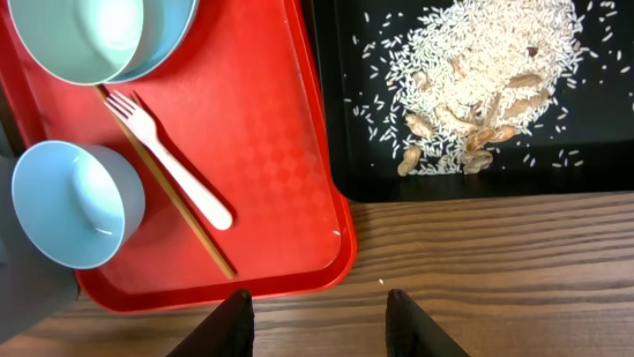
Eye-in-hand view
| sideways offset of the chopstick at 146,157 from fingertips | 0.163m to the left |
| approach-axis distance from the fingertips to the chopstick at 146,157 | 0.249m |
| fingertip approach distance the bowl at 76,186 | 0.259m |
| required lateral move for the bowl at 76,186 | Left |
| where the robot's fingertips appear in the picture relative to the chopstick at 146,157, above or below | Below |
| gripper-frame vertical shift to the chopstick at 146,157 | 0.064m down |
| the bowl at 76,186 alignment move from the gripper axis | 0.245m to the left, then 0.100m down |
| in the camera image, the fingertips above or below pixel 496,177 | Below |
